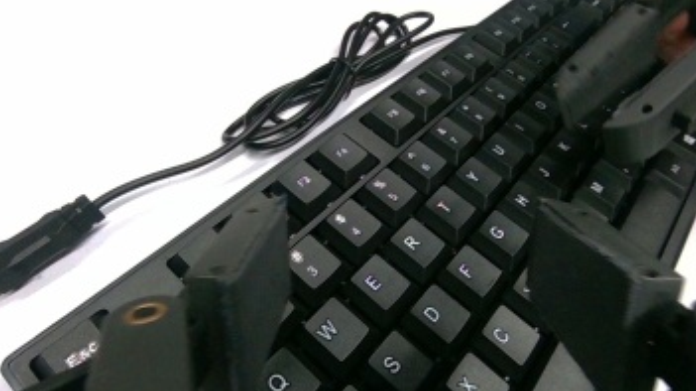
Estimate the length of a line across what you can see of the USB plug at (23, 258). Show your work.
True size ≈ 1.2 cm
Opposite edges: (10, 239), (32, 272)
Apparent size = √((32 − 10)² + (272 − 239)²) = 40 px
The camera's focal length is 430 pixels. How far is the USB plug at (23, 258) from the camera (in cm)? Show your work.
Distance from the camera = focal length × true size / apparent size = 430 × 1.2 / 40 = 12.9 cm
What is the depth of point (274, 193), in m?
0.14
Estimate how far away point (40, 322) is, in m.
0.13
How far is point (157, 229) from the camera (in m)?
0.15
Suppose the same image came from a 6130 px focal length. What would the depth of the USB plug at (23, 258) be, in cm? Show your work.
Distance from the camera = focal length × true size / apparent size = 6130 × 1.2 / 40 = 183.9 cm
